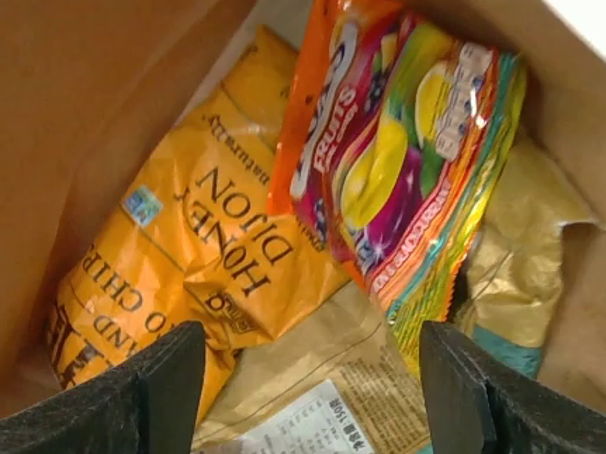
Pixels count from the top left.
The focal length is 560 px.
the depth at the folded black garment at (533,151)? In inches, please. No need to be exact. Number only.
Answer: folded black garment not found
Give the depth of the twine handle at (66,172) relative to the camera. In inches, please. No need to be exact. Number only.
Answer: no twine handle visible
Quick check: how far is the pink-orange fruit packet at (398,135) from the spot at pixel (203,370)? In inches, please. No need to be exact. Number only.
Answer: 5
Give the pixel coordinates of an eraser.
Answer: not visible
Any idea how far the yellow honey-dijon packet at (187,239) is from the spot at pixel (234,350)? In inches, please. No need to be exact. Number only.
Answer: 3
